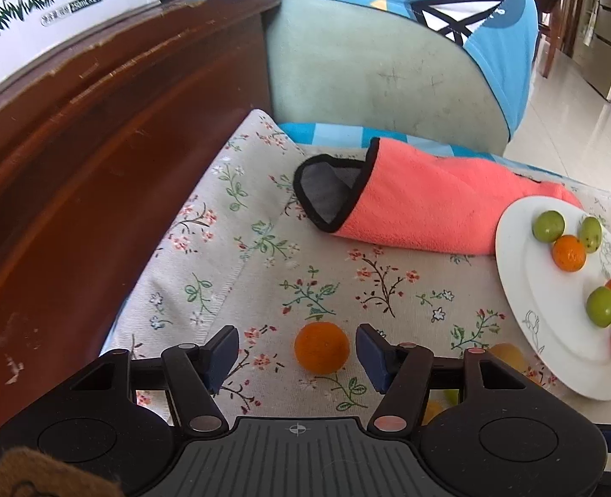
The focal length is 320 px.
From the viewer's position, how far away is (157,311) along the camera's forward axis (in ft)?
0.594

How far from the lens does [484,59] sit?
257mm

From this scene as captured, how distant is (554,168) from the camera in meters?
0.853

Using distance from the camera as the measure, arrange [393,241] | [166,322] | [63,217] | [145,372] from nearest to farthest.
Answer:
[145,372], [63,217], [166,322], [393,241]

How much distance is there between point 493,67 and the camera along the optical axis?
259mm

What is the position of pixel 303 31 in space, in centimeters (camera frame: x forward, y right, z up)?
(30.2, -0.1, 25.0)

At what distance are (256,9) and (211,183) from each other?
0.176 metres

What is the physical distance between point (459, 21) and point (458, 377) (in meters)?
0.334

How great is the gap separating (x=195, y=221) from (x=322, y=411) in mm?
154

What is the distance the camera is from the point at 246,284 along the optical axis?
227 millimetres

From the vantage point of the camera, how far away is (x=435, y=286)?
216mm

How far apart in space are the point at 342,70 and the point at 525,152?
95.7 cm

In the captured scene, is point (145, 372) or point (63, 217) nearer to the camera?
point (145, 372)

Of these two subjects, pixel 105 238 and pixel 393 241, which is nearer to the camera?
pixel 105 238

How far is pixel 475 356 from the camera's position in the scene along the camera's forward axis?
88mm

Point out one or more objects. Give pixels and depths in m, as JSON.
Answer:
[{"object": "single orange", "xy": [322, 347], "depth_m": 0.170}, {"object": "blue cloth", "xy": [467, 14], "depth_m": 0.226}, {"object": "coral-pink towel", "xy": [425, 213], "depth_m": 0.231}, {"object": "dark wooden cabinet", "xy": [87, 154], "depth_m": 0.134}]

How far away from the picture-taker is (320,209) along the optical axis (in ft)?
0.873

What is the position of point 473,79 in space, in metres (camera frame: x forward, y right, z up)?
(0.281, 0.189, 0.190)
